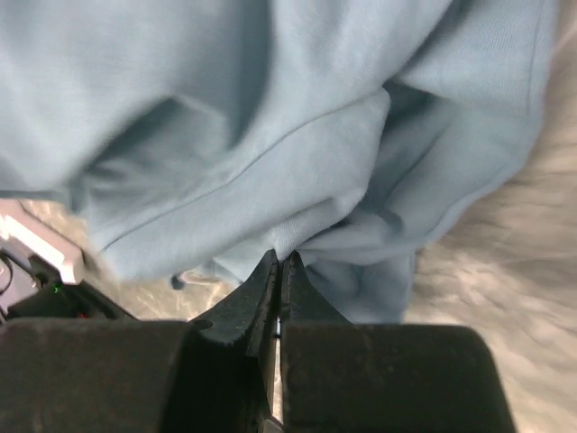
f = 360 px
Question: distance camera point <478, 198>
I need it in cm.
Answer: Around 13.4 centimeters.

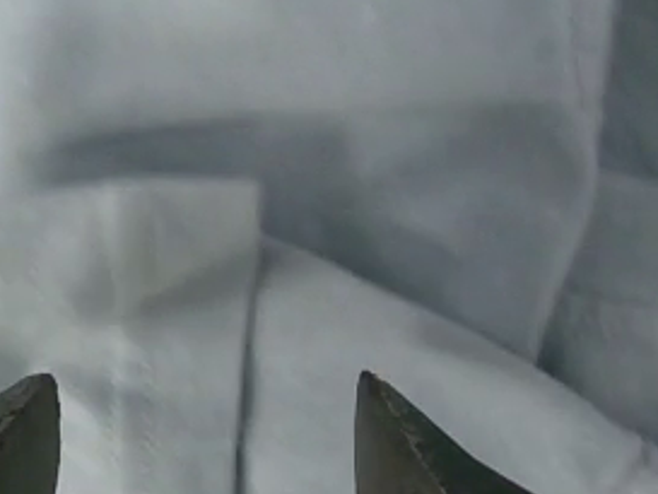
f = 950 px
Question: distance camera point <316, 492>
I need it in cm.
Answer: Around 19.5 centimeters.

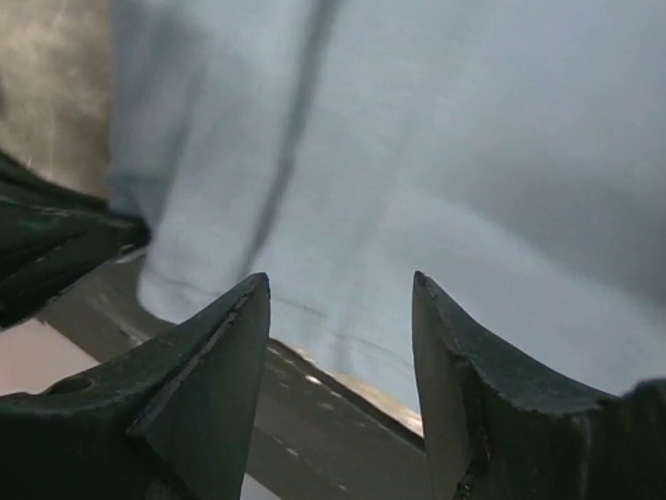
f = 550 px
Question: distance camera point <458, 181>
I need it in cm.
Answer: Around 19.0 centimeters.

